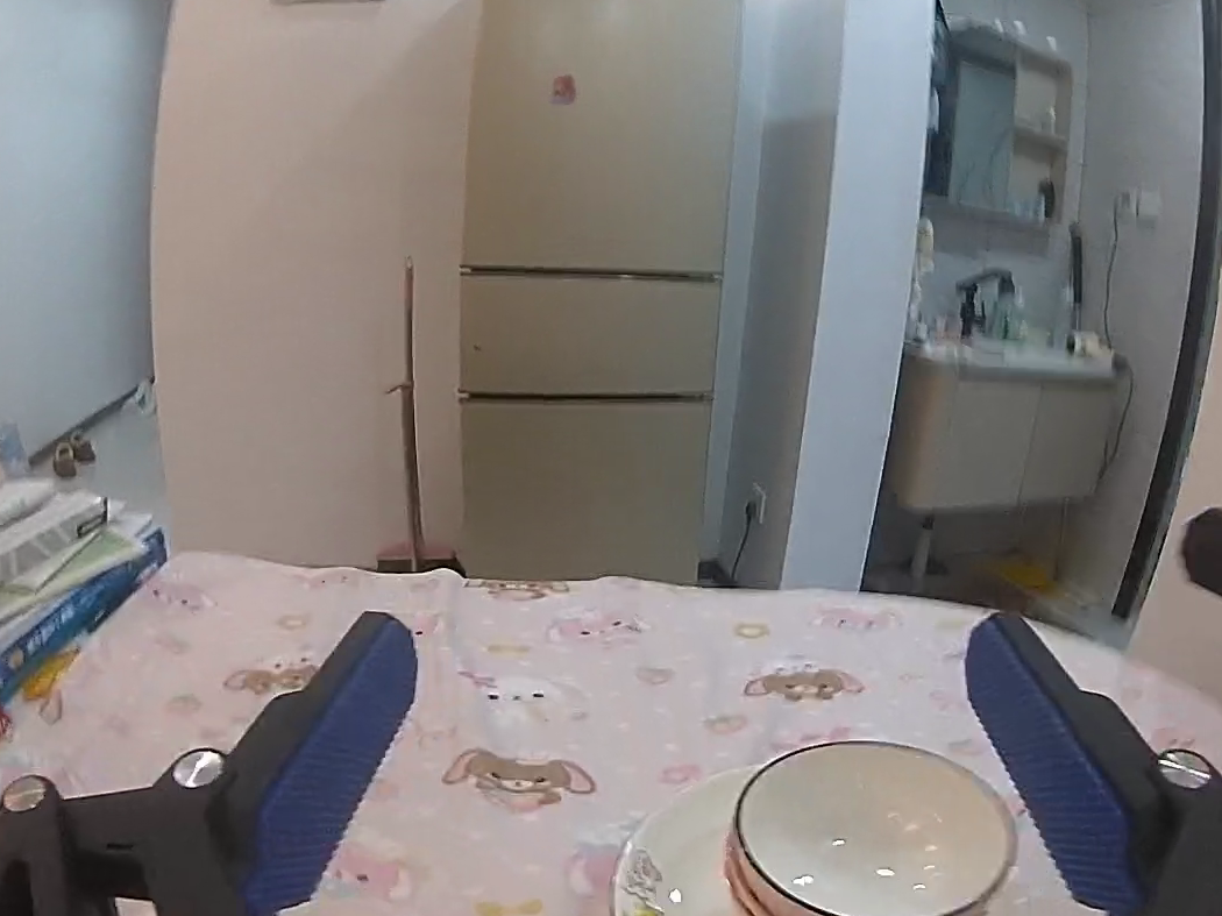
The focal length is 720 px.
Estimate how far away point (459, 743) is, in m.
0.422
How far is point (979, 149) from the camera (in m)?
2.001
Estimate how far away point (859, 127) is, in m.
1.481
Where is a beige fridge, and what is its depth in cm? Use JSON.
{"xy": [605, 75], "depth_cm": 125.1}
